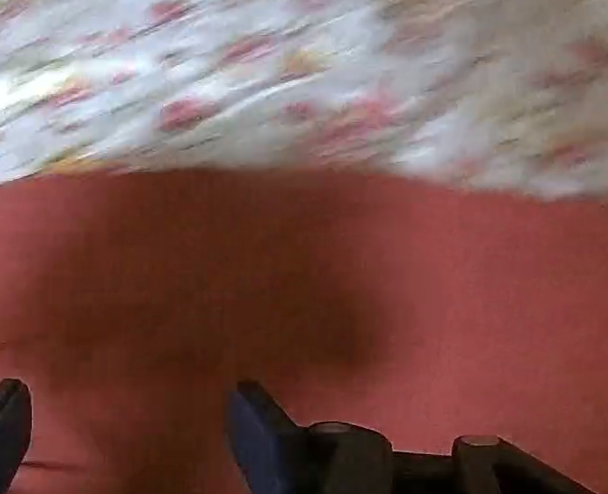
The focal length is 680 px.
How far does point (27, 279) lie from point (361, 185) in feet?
0.420

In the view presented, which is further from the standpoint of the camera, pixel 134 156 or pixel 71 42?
pixel 71 42

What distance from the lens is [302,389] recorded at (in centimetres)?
21.2

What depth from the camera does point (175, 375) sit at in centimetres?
21.1

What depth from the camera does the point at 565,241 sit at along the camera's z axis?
0.788ft

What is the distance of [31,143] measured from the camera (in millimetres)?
302

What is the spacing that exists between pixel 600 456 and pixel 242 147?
0.639 ft

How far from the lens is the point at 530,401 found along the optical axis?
211 mm

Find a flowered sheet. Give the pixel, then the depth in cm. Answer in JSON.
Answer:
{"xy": [227, 37], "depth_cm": 35.2}

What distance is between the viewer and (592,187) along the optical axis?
0.919ft

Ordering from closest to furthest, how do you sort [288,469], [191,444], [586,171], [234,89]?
[288,469], [191,444], [586,171], [234,89]

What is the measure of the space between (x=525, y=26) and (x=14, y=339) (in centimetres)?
30.8

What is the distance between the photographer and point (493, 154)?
292 mm

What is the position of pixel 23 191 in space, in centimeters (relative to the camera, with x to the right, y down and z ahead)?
(-11.1, -2.2, 24.9)

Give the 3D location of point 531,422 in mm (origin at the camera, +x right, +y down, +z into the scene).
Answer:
(77, 56, 208)

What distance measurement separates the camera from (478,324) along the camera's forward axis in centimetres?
22.5

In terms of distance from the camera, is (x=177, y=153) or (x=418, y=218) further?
(x=177, y=153)
